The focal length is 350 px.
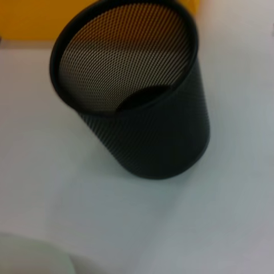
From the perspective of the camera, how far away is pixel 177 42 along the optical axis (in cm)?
21.3

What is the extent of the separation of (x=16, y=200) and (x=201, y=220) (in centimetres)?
14.9

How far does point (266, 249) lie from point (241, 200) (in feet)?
0.109

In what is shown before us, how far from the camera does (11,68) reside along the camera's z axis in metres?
0.351

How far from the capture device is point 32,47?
1.166ft

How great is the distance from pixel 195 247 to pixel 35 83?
0.691 feet

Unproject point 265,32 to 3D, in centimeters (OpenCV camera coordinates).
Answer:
(10.3, -8.4, 28.9)

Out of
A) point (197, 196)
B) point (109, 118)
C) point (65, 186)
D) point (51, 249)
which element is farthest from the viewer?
point (65, 186)

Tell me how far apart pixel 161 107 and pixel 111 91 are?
0.097m

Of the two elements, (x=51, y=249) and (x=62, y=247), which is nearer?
(x=51, y=249)

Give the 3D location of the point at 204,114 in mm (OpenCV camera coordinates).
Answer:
(44, -15, 233)

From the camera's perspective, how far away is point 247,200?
0.773 feet

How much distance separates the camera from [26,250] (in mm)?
209

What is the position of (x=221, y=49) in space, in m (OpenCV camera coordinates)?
(0.069, -0.073, 0.294)

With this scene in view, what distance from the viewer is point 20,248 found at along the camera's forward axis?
0.687ft

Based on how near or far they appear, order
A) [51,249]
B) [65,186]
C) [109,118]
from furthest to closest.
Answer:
[65,186], [51,249], [109,118]

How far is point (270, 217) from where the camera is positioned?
0.746 feet

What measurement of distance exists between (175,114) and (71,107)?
5.6cm

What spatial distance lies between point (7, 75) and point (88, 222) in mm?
182

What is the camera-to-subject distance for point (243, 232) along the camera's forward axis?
22.7 centimetres

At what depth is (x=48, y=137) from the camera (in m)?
0.301

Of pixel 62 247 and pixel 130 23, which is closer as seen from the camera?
pixel 130 23
